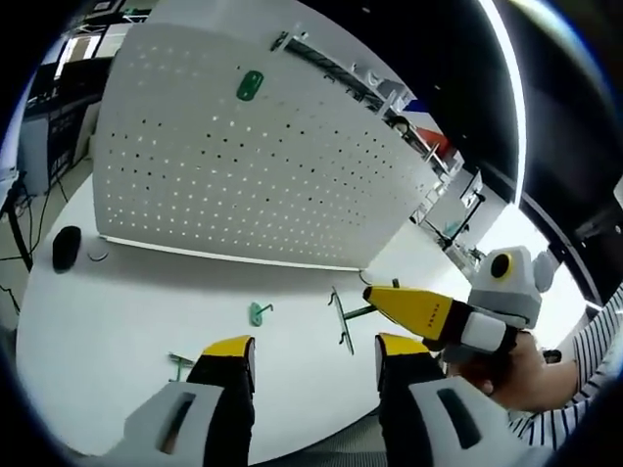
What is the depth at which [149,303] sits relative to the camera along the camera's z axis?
0.776ft

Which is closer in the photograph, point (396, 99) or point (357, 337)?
point (357, 337)

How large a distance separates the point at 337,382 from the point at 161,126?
48.8 cm

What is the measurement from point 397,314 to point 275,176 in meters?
0.283

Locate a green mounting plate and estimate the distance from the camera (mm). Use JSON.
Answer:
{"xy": [251, 84], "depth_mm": 213}

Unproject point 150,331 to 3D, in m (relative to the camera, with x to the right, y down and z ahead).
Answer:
(-0.233, 0.138, 0.205)

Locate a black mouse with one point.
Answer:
(65, 247)

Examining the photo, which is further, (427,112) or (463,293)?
(427,112)

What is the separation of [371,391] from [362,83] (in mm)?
2788

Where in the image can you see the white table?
(107,330)

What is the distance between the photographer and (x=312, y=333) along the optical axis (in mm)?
364

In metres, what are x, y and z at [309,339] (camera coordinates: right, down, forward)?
(-0.005, 0.195, 0.349)

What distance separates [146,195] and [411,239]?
145.1cm

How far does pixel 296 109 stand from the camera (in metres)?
0.261

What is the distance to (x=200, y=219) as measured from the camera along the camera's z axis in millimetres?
320

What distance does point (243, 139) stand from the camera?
0.264 meters

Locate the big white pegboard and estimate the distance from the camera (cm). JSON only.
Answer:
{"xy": [262, 163], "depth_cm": 30.1}

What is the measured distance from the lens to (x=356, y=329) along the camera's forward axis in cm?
42.4

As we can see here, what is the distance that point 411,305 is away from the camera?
0.099 m

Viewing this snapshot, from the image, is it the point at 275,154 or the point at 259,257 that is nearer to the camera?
the point at 275,154

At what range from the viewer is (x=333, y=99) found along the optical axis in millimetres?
266
